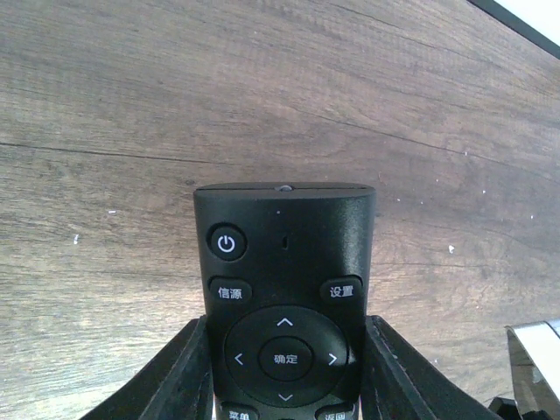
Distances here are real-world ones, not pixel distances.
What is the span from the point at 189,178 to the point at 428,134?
0.246 m

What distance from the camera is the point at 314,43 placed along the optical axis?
0.897 feet

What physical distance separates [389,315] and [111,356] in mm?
235

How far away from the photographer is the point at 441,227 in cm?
35.6

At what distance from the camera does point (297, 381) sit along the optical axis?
61 millimetres

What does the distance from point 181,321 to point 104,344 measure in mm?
46

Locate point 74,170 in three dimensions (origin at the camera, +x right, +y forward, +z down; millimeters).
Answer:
(-118, 193, -24)

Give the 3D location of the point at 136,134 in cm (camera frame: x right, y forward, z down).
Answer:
(-9.0, 20.9, -4.8)

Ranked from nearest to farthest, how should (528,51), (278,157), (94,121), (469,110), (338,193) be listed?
(338,193) → (94,121) → (278,157) → (469,110) → (528,51)

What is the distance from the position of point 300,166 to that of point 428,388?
0.219 metres

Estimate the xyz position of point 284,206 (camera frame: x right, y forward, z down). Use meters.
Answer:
(0.000, 0.075, -0.001)

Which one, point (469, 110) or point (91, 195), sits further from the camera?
point (469, 110)

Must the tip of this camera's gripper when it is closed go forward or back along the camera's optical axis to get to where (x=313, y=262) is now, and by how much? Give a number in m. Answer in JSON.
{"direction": "back", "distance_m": 0.017}

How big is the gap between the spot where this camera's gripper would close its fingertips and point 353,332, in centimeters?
2.1

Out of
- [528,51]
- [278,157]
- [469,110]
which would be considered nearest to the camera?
[278,157]

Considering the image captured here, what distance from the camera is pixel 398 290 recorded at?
32.6 centimetres

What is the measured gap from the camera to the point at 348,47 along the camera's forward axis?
291 mm

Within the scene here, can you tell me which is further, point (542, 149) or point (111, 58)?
point (542, 149)

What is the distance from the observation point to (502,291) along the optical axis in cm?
41.8

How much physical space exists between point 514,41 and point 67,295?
53.6cm

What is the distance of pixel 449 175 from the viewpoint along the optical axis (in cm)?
36.1

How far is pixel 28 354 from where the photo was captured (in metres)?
0.183

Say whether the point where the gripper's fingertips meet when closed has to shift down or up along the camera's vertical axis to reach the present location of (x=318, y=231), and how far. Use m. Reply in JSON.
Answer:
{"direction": "up", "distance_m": 0.031}

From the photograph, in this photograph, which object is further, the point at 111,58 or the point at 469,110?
the point at 469,110

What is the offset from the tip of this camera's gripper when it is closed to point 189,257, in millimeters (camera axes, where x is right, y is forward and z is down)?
(-63, 131, -5)

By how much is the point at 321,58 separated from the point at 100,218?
204 millimetres

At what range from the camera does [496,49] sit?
1.322 ft
